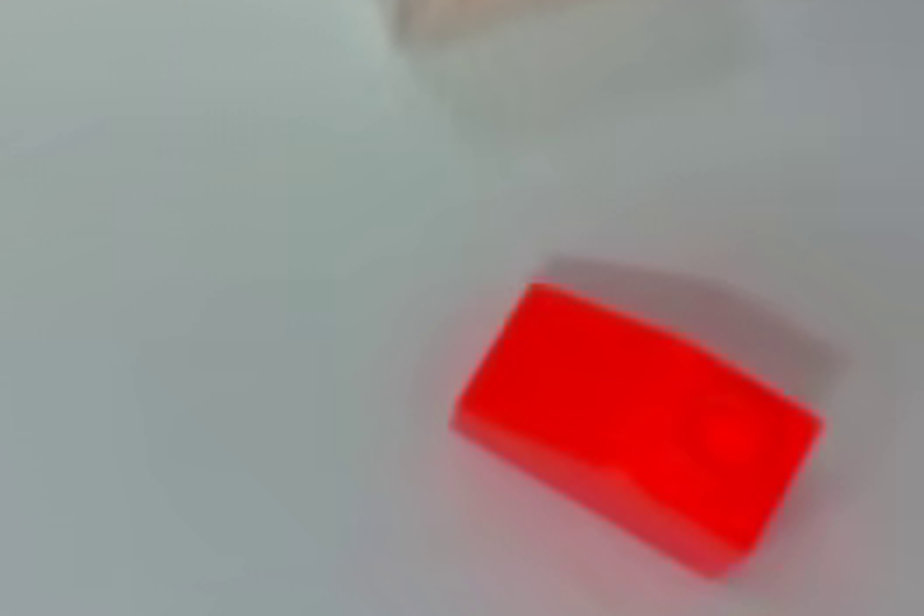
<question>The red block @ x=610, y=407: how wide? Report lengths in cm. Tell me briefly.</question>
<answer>That'd be about 1.9 cm.</answer>
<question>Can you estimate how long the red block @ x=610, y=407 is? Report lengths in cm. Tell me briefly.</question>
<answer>I'd guess 3.1 cm.</answer>
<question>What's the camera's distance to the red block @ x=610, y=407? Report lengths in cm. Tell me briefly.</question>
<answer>I'd say 20.3 cm.</answer>
